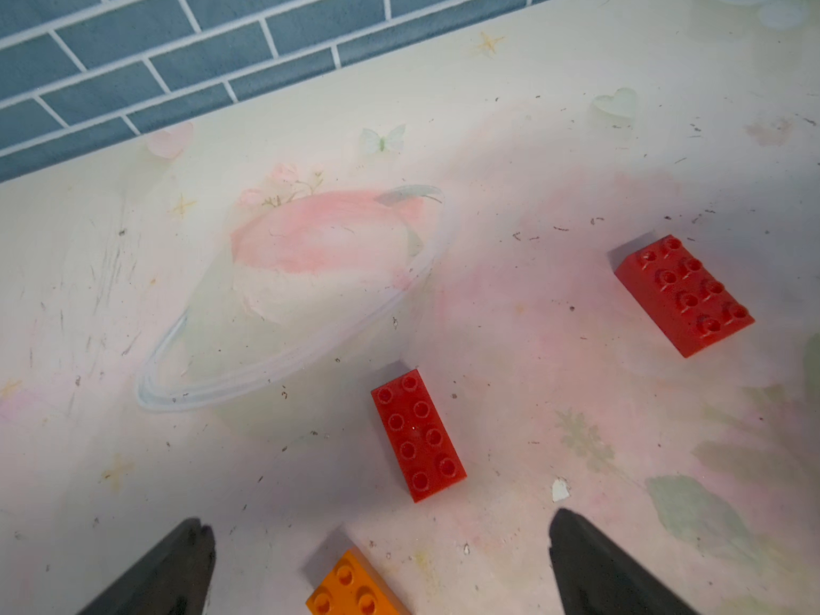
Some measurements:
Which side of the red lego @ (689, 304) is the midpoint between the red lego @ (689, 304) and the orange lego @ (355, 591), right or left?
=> left
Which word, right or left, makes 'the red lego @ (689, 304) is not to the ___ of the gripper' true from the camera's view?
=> left
